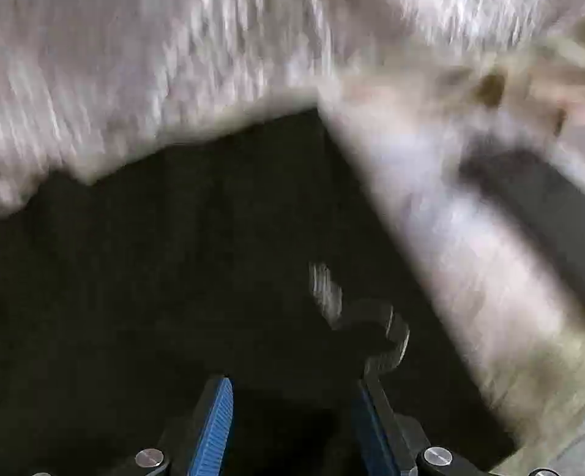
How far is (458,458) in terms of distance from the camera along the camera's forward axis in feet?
0.225

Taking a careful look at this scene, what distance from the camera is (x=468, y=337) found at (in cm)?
15.8

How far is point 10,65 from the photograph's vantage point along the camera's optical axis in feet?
1.319

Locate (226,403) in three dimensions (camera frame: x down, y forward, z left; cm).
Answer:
(4.9, 10.3, 2.0)

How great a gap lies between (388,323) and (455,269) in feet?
0.159

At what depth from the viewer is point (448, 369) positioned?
15.0 cm

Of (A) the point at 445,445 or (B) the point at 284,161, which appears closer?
(A) the point at 445,445

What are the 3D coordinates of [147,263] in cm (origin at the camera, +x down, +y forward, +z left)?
(1.6, 24.4, 9.9)

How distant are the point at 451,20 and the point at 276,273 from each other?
52.1 centimetres

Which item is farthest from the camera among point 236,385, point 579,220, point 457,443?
point 579,220

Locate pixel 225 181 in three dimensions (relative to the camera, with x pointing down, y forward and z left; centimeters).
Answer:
(-4.6, 29.8, 5.3)

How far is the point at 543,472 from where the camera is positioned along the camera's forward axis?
59mm

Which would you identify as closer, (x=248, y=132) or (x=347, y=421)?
(x=347, y=421)

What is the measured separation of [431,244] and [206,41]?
412mm

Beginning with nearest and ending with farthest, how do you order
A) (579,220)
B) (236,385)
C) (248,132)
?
(236,385) → (579,220) → (248,132)

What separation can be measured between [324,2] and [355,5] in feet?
0.149

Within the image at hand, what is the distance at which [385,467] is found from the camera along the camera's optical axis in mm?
71

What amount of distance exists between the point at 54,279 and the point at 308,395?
0.229 metres

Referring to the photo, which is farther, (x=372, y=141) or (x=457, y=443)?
(x=372, y=141)

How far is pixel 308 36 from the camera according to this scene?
0.480 m

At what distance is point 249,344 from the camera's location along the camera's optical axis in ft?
0.583

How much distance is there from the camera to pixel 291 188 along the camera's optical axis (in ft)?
0.898

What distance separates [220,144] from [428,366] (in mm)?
268
